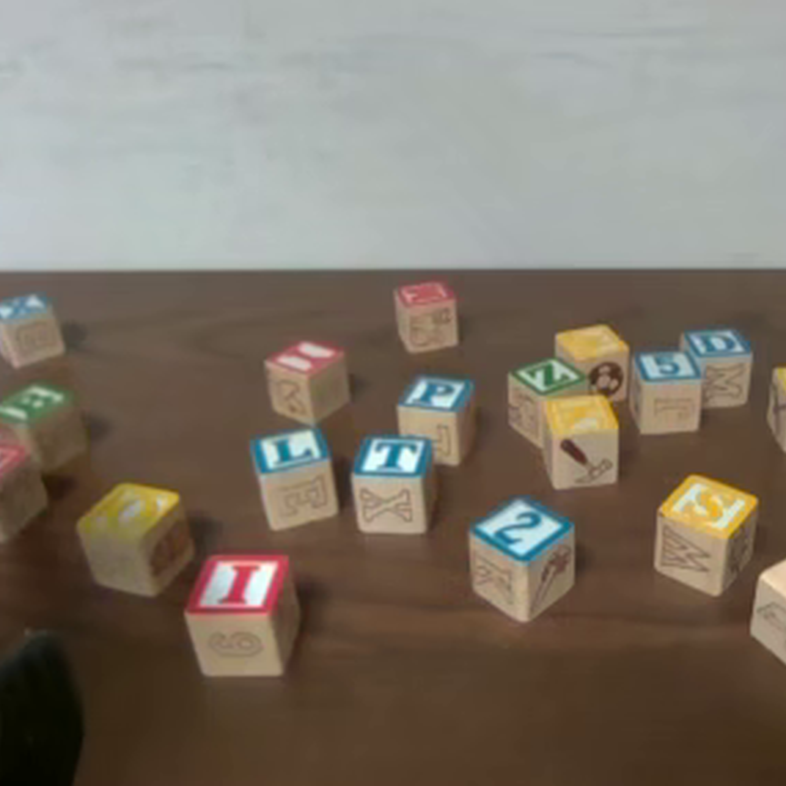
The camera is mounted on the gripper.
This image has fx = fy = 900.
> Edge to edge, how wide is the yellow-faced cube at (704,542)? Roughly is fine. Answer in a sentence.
The yellow-faced cube at (704,542) measures 40 mm across.
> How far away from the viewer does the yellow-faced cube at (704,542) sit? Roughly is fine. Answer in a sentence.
Seen from the camera, the yellow-faced cube at (704,542) lies at a depth of 338 mm.
